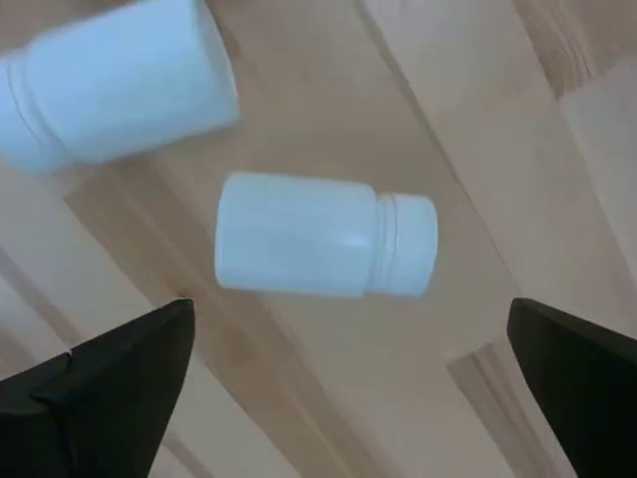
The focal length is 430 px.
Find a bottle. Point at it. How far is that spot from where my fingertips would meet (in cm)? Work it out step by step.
Where the fingertips would meet: at (354, 314), depth ≈ 10.9 cm
Bottle: at (320, 238), depth ≈ 13.4 cm
Ahead = object depth − fingertip depth = 13.4 − 10.9 = 2.5 cm
Right of the fingertips ≈ -0.8 cm
Down from the fingertips ≈ -1.9 cm
Total distance = √(ahead² + right² + down²) = √(2.5² + (-0.8)² + (-1.9)²) = 3.2 cm
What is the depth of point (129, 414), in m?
0.08
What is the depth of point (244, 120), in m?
0.16
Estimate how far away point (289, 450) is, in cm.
20.8
